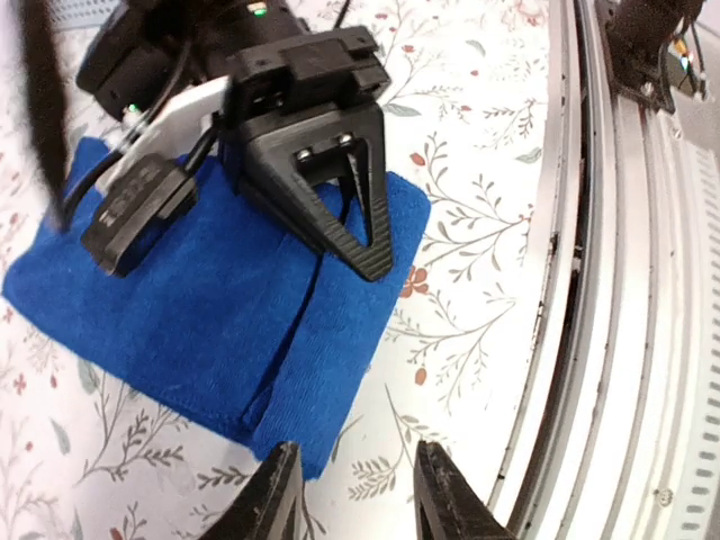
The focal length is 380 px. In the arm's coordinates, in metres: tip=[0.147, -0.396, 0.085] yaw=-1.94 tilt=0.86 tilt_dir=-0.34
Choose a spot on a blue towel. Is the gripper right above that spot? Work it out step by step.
Blue towel: at (251, 332)
Spot straight below the gripper: (363, 443)
Gap right in the picture ≈ -0.054 m
Gap up in the picture ≈ 0.051 m
Picture right, in the arm's axes = (cos(yaw), sin(yaw)) = (cos(-1.94), sin(-1.94)) = (-0.361, -0.933)
Picture up, in the arm's axes = (-sin(yaw), cos(yaw)) = (0.933, -0.361)
Move = gap right × picture right + gap up × picture up = -0.054 × (-0.361, -0.933) + 0.051 × (0.933, -0.361) = (0.067, 0.032) m
Target = tip + move = (0.147, -0.396) + (0.067, 0.032) = (0.214, -0.364) m
Length of the move = √(0.067² + 0.032²) = 0.074 m
Lined up (within 0.02 m)? 0.074 ≥ 0.02, so no
